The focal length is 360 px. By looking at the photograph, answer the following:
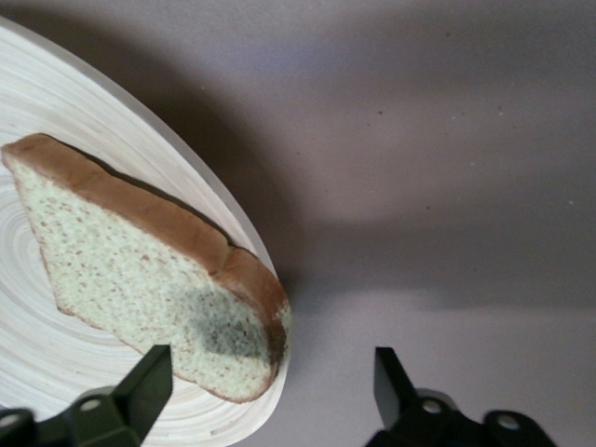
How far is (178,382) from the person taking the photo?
0.24 metres

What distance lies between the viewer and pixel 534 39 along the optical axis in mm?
123

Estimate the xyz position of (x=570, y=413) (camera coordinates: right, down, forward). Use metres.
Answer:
(0.158, 0.110, 0.210)

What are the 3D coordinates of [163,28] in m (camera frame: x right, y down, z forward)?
(-0.056, -0.081, 0.147)

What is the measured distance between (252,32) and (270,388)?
167mm

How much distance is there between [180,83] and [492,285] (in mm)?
175

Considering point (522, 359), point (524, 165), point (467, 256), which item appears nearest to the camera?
point (524, 165)

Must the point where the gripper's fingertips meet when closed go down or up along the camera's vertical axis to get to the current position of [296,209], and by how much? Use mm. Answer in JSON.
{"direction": "up", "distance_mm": 68}

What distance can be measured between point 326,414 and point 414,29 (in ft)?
0.81

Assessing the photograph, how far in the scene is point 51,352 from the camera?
0.27 metres

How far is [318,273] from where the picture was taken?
19.5 cm

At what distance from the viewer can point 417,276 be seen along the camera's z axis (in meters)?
0.18

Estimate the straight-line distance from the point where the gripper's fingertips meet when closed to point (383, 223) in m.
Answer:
0.08

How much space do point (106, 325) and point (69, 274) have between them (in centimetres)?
3.5

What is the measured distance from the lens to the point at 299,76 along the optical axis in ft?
0.48

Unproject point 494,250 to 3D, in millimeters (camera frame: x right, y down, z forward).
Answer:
(90, 12, 167)

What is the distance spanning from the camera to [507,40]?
12.5 centimetres

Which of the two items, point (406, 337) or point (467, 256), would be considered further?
point (406, 337)

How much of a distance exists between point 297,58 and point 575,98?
0.10 metres

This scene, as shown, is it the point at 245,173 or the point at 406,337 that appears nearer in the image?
the point at 245,173

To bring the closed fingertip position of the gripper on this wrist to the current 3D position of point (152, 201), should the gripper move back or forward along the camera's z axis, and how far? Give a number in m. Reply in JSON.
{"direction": "back", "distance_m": 0.021}

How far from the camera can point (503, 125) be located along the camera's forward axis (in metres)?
0.14

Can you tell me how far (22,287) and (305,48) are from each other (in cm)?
23.6

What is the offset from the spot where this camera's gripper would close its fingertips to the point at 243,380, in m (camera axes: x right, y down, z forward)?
(-0.016, 0.013, 0.004)

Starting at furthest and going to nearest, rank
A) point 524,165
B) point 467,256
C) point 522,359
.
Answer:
point 522,359 > point 467,256 > point 524,165

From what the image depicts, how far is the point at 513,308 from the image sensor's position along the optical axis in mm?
181

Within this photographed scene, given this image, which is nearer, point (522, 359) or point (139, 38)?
point (139, 38)
